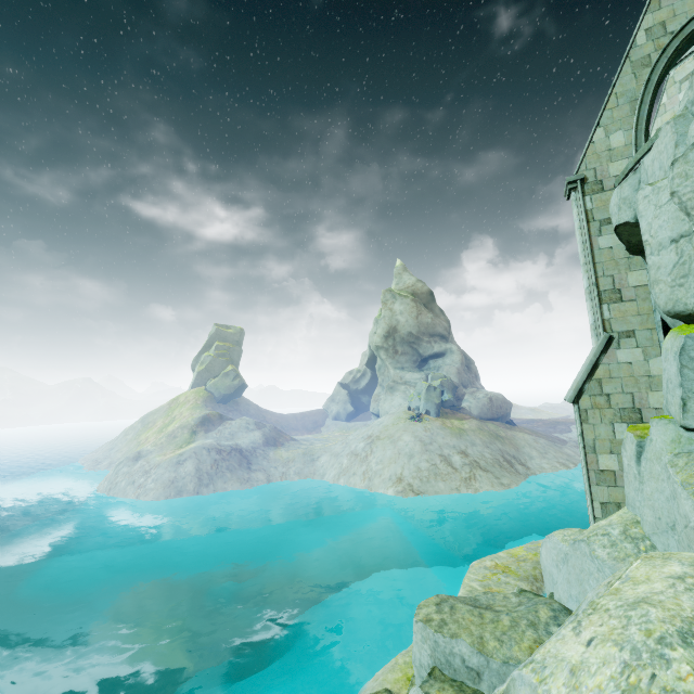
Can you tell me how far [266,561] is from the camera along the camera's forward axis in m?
29.0

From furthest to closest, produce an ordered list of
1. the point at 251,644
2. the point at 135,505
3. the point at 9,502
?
1. the point at 9,502
2. the point at 135,505
3. the point at 251,644

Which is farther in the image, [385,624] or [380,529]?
[380,529]

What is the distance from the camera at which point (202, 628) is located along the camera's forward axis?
2284cm

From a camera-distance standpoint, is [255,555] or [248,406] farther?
[248,406]

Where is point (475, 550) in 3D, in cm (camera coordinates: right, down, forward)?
(972, 1538, 2625)

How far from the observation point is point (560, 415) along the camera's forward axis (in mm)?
74688

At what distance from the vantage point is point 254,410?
68.1 meters

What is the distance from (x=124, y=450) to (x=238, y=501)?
112 ft

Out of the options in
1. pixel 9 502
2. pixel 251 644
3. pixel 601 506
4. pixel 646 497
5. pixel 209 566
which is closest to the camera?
pixel 646 497

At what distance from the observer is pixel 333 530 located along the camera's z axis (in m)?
30.9

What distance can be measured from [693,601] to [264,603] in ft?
95.5

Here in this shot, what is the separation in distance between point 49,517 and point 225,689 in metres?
41.3

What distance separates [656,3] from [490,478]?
1313 inches

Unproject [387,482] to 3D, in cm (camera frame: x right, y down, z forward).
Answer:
(405, 1345, 3456)

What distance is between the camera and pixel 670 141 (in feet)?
20.1

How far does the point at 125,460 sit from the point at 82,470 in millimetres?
20609

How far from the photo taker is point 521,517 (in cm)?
3039

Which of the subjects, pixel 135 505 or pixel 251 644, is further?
pixel 135 505

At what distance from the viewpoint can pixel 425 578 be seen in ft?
63.8

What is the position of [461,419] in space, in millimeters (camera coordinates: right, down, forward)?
(14197, 8949, 43062)

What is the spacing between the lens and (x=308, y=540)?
94.9 ft

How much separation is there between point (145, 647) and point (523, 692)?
31.6m
